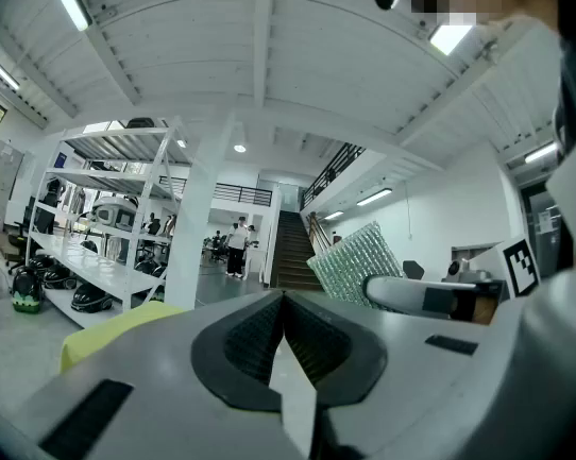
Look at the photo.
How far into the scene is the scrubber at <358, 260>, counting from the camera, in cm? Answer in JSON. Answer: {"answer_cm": 15.4}
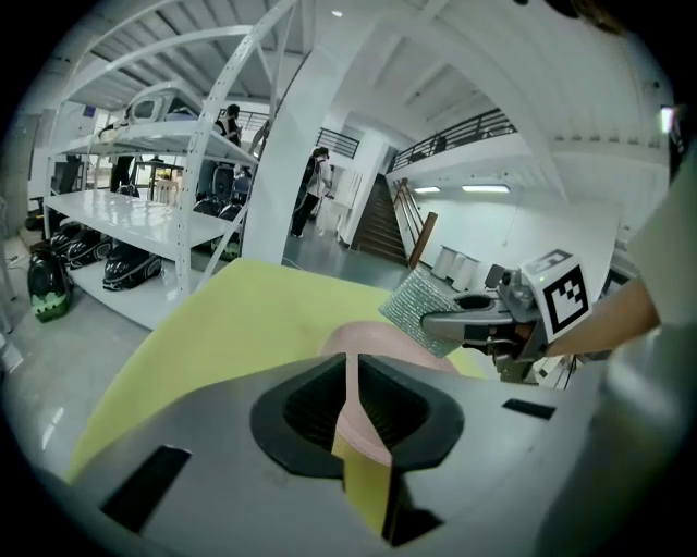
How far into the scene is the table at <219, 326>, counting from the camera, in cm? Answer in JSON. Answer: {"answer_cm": 20.3}
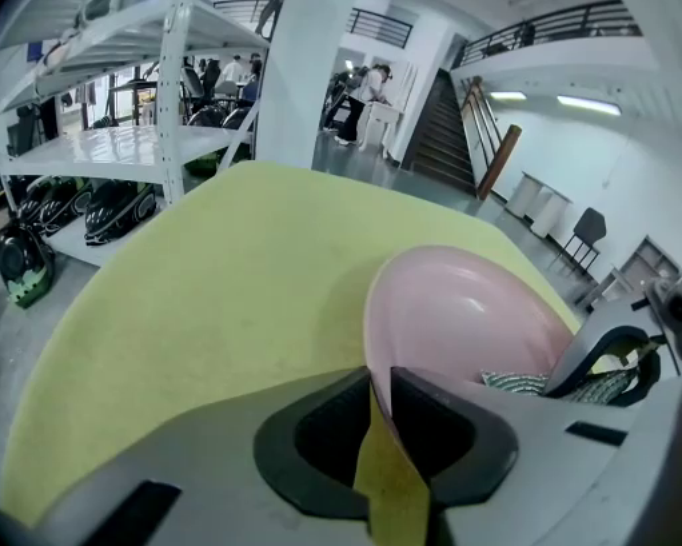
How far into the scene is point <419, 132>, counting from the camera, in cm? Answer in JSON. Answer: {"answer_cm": 222.6}
